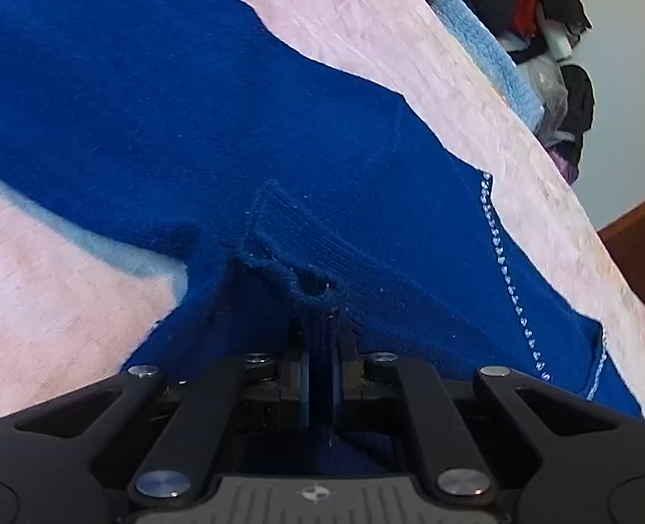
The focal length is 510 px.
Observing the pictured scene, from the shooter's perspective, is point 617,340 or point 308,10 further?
point 617,340

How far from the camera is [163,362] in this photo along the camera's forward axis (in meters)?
0.118

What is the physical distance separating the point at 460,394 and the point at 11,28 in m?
0.149

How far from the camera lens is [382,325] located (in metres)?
0.174

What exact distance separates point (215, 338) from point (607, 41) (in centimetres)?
233.9

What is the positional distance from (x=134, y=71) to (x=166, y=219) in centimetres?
5.5

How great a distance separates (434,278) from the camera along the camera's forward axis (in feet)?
0.752

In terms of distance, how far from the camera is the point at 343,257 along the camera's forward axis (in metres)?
0.175

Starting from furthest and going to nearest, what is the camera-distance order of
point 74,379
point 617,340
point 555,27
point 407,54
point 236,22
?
point 555,27 > point 617,340 > point 407,54 > point 236,22 > point 74,379

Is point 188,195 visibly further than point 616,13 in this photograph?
No

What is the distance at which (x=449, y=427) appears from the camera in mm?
77

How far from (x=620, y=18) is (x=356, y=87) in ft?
7.180

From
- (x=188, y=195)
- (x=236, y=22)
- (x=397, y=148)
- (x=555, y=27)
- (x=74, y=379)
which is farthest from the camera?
(x=555, y=27)

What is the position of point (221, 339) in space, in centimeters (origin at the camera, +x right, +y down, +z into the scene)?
(-2.6, 2.1, 13.2)

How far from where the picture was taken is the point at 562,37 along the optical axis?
1.600 meters

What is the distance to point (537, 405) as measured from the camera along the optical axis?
0.280 feet

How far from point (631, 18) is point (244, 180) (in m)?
2.318

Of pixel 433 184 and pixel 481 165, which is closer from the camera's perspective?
pixel 433 184

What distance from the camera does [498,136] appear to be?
437 millimetres

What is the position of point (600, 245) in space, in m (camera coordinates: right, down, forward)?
(0.368, -0.014, 0.608)

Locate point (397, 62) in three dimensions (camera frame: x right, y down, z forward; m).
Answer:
(0.055, -0.143, 0.348)

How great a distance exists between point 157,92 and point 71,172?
0.050m

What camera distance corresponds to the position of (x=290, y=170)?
7.58 inches
